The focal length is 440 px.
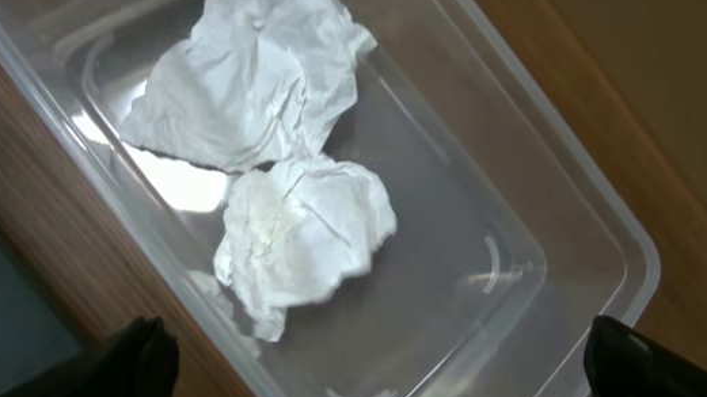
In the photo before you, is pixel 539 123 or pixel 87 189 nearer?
pixel 539 123

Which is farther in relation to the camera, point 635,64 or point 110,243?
point 635,64

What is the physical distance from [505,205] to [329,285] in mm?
142

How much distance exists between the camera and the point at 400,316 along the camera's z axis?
28.0 cm

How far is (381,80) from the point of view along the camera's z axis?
0.310 m

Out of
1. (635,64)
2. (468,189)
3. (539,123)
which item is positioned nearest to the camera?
(539,123)

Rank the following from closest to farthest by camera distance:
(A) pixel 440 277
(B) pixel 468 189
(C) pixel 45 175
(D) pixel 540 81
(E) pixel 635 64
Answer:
(C) pixel 45 175 → (A) pixel 440 277 → (B) pixel 468 189 → (D) pixel 540 81 → (E) pixel 635 64

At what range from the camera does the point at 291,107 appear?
26.3 cm

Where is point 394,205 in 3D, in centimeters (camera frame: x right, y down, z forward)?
(2.8, 0.4, 29.4)

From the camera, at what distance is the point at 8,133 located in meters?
0.249

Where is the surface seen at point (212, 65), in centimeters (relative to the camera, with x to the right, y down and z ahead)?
(-8.2, -7.8, 25.9)

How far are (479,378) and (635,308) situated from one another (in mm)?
119

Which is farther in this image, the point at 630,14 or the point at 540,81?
the point at 630,14

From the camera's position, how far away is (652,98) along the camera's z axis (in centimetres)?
38.3

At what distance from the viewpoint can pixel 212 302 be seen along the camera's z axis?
0.249 metres

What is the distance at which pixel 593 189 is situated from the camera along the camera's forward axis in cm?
22.3

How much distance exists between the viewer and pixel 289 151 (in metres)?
0.259

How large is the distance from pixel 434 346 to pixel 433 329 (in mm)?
10

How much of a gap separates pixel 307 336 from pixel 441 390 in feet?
0.311

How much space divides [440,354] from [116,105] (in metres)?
0.249

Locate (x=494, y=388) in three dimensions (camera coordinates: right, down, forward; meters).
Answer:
(0.095, 0.127, 0.293)

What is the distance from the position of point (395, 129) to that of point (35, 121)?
212mm

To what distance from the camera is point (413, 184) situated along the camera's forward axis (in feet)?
0.988
